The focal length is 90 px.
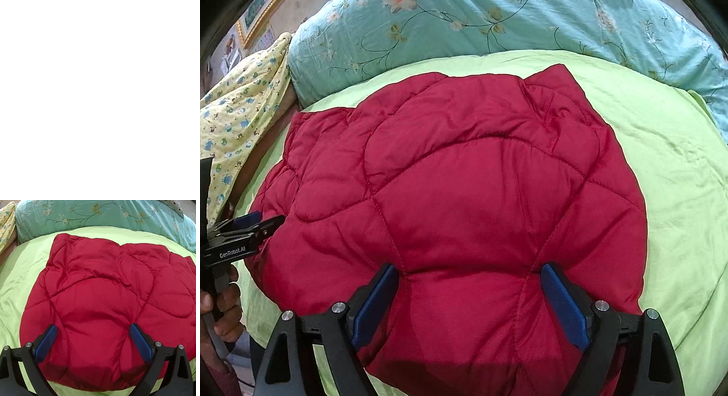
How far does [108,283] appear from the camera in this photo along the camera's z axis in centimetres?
12.8

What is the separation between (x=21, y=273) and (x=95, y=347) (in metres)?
0.370

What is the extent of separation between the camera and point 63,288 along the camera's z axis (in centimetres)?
12.5

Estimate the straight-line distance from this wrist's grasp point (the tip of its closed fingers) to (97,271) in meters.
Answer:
0.075

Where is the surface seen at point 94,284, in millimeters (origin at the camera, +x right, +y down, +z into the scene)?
(-5, -19, 127)

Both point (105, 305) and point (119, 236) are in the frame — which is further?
point (119, 236)

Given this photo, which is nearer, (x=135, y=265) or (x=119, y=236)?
(x=135, y=265)

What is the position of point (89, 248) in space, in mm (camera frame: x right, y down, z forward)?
(-14, -88, 151)

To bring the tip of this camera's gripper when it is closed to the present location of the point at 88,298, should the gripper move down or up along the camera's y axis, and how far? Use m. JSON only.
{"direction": "up", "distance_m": 0.035}

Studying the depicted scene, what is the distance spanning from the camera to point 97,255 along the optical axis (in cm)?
14.6

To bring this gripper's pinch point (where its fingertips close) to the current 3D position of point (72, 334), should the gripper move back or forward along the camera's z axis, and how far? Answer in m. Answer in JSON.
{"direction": "back", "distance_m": 0.024}

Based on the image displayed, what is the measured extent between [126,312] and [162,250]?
0.183 metres

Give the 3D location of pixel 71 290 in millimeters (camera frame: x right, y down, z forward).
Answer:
(-36, -10, 123)

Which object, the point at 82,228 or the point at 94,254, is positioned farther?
the point at 82,228

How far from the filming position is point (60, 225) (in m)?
0.361

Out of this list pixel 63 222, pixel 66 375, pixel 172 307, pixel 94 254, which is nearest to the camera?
pixel 66 375

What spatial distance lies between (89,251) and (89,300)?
0.090 m

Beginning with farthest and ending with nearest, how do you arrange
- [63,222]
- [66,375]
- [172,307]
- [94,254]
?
[63,222] → [94,254] → [172,307] → [66,375]

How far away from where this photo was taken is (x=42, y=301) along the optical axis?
11.7cm

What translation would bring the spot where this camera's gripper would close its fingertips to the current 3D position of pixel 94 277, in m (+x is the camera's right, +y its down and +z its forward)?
(0.001, -0.066, 0.003)

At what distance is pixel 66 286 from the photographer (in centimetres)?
12.6

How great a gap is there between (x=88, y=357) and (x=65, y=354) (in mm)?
27

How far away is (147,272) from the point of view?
0.138 meters

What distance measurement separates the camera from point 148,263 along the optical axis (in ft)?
0.488

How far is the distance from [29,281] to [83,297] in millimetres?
238

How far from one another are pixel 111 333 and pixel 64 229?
54.7cm

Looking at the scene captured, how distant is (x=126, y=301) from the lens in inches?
4.67
